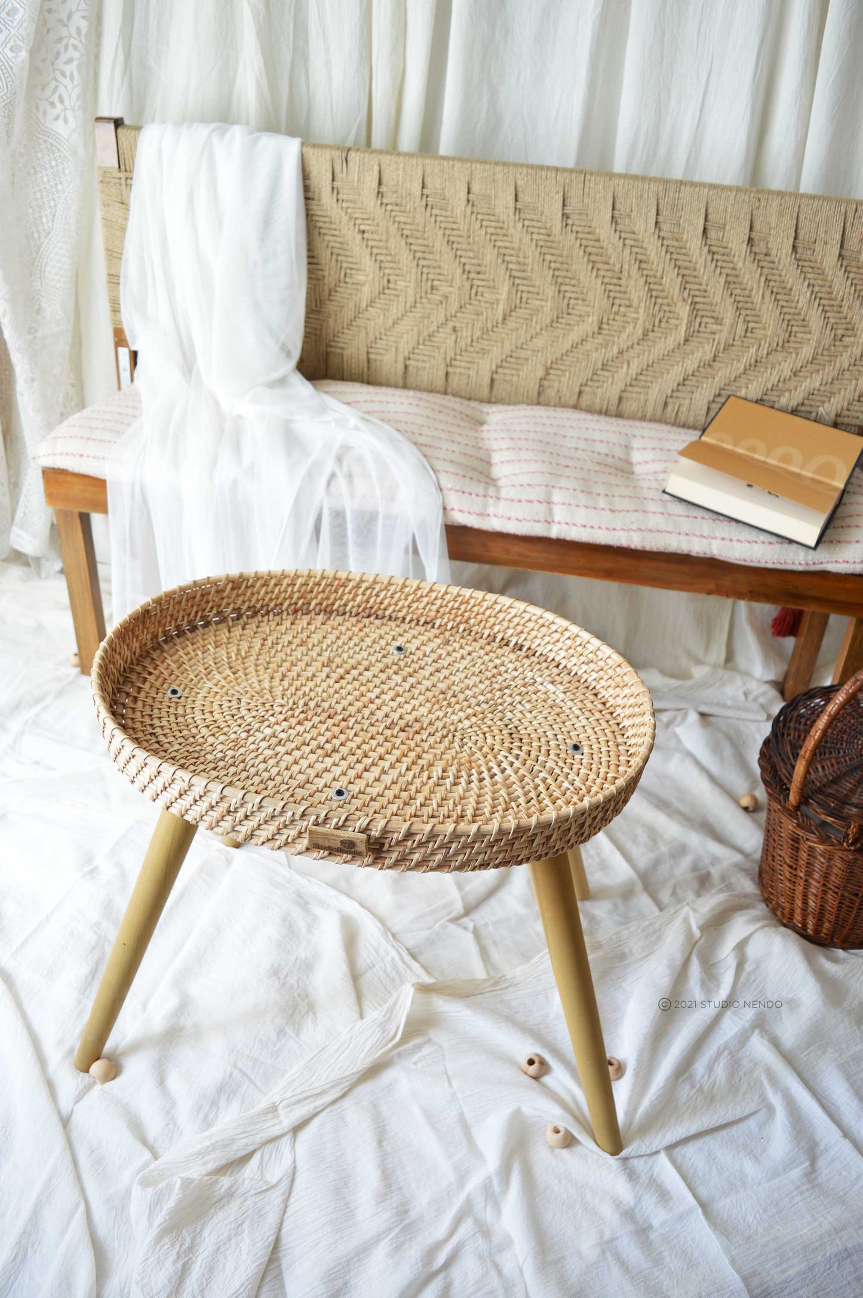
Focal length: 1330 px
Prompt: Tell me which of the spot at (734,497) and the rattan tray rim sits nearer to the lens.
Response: rattan tray rim

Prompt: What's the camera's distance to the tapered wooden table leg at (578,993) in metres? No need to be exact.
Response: 1.4

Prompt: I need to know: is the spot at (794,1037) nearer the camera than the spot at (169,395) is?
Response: Yep

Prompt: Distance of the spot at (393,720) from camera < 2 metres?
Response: Yep

